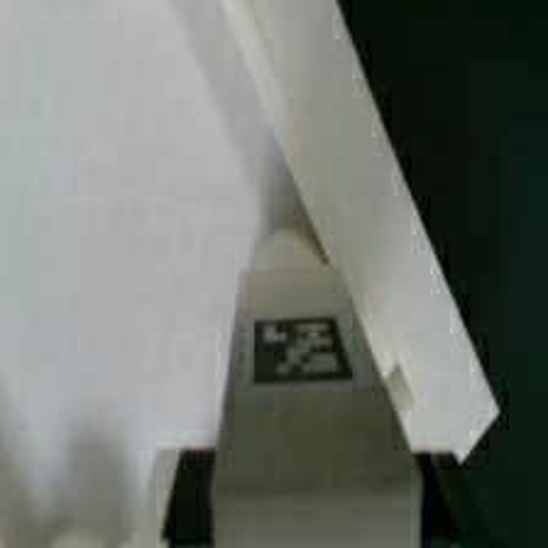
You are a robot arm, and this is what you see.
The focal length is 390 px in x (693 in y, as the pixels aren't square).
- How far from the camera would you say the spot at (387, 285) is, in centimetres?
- 12.1 centimetres
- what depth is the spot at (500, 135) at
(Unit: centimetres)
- 14.0 centimetres
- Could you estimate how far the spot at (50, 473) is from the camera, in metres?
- 0.159 metres
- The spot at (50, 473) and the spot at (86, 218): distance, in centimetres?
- 6.3 centimetres
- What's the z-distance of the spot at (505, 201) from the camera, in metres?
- 0.143 metres
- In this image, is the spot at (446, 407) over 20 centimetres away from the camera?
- No
